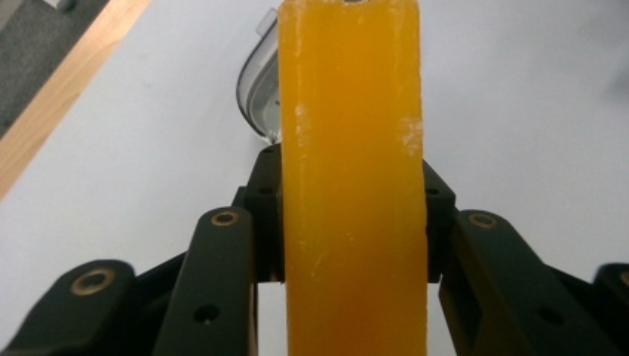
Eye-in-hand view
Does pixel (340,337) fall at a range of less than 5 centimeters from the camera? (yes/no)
no
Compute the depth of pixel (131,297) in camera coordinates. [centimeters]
It's about 6 centimeters away.
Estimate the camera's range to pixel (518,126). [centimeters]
Approximately 24 centimeters.
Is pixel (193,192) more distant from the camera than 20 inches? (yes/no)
no
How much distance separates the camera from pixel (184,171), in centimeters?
The depth is 27 centimeters.
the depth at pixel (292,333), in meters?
Looks like 0.08 meters.
